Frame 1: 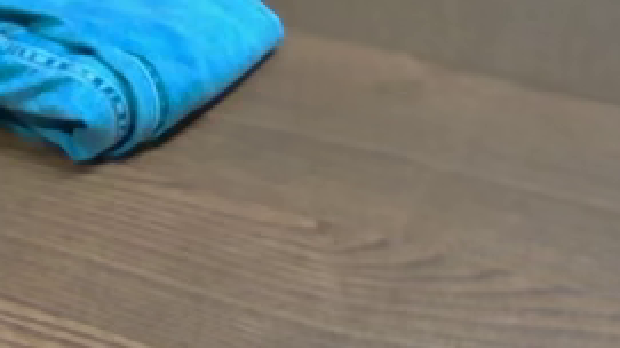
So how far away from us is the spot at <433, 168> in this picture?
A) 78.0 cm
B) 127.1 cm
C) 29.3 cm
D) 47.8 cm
D)

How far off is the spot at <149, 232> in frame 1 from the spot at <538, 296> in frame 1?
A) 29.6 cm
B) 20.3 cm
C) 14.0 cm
B)

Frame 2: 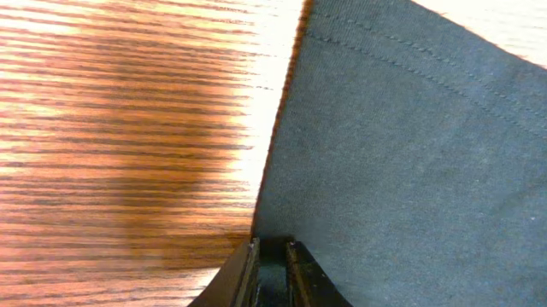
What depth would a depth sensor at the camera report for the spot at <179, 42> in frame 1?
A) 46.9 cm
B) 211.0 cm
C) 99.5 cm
A)

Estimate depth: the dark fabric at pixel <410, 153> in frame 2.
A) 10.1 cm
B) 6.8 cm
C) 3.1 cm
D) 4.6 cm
A)

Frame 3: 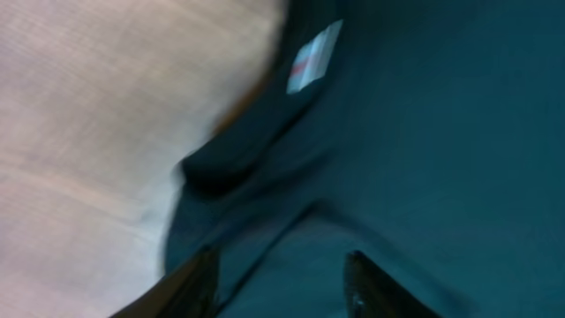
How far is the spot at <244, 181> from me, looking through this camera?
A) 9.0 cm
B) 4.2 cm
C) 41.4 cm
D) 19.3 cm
D)

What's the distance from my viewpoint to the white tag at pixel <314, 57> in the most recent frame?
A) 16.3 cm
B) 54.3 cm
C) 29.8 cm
A)

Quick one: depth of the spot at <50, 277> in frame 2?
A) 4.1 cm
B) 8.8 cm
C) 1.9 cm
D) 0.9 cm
B)

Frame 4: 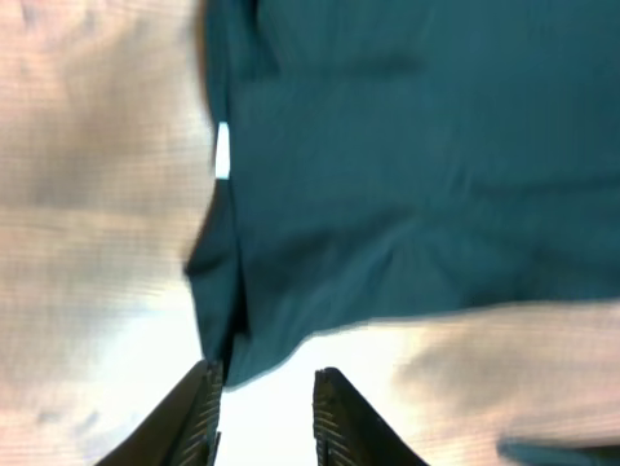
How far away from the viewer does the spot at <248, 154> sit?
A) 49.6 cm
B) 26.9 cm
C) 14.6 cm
B)

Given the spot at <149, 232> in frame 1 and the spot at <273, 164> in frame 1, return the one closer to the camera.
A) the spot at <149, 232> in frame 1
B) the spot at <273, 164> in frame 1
A)

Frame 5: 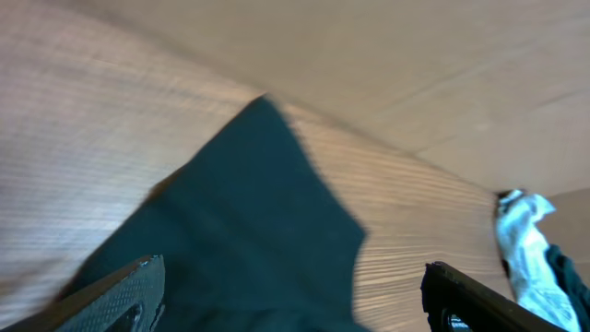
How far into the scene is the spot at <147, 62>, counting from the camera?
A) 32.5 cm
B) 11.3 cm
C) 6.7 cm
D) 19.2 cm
D)

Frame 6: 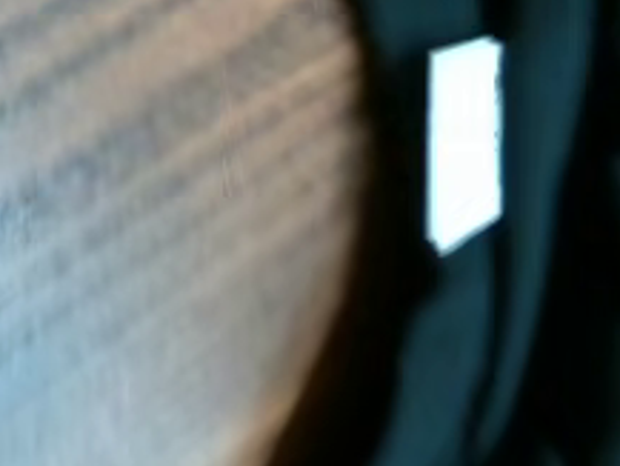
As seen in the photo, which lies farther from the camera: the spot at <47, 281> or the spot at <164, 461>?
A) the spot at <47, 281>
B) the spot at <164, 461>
B)

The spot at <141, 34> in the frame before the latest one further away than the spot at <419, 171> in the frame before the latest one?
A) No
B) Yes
A)

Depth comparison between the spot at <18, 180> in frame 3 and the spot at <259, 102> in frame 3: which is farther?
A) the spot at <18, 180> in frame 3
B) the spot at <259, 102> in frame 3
A)

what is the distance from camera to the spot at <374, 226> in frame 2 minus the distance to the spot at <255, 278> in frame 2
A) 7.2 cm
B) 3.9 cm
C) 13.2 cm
B)

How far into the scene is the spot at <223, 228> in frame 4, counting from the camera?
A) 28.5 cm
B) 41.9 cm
A)

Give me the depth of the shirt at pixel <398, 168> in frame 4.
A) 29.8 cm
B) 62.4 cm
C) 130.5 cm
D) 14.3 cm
A)

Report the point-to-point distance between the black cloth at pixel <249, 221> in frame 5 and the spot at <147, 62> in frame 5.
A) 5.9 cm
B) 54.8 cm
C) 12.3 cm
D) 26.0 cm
C)

